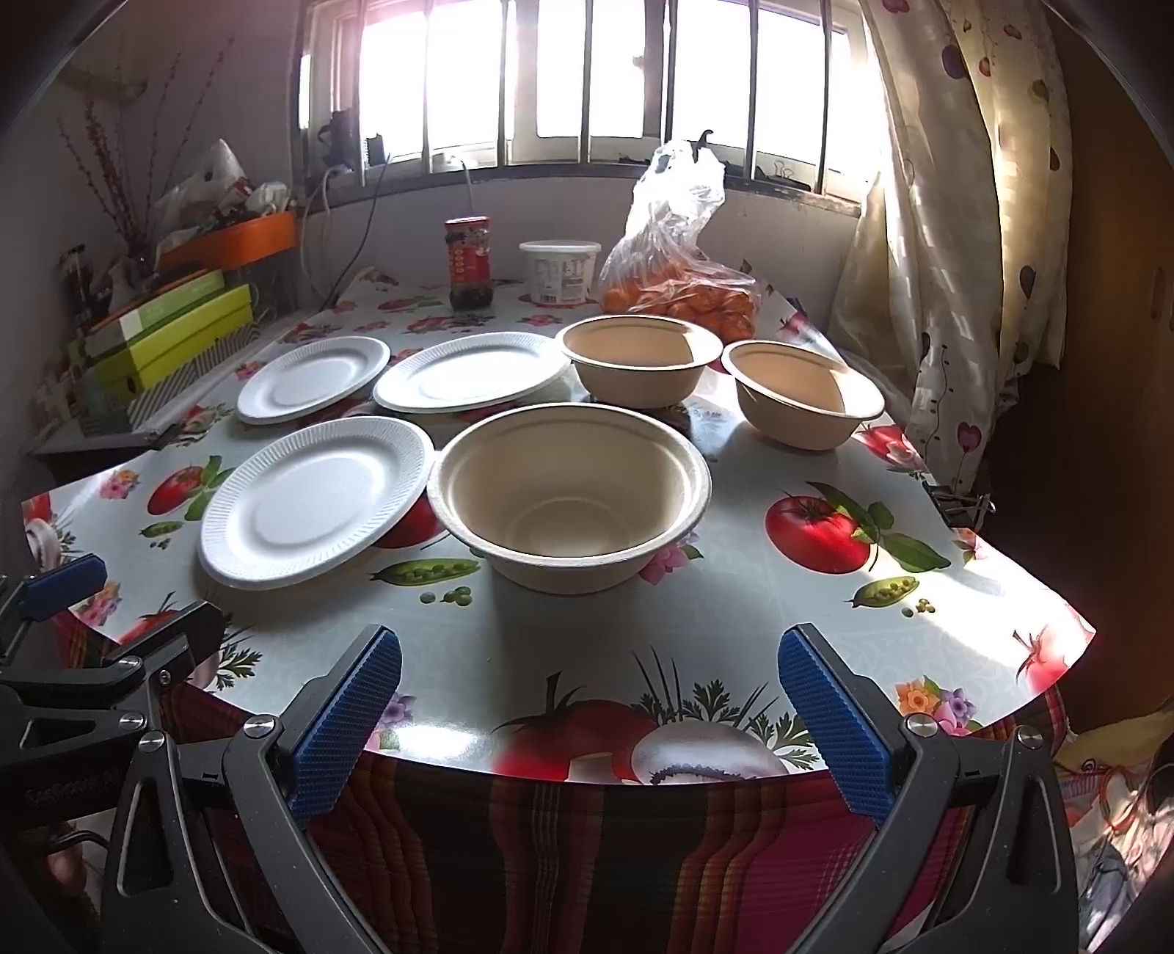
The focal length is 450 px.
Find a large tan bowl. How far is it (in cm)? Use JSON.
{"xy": [646, 349], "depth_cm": 38.9}
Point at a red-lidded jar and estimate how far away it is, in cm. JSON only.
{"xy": [467, 236], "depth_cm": 53.2}
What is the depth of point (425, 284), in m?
0.74
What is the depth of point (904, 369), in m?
0.61
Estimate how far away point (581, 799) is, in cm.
13.1
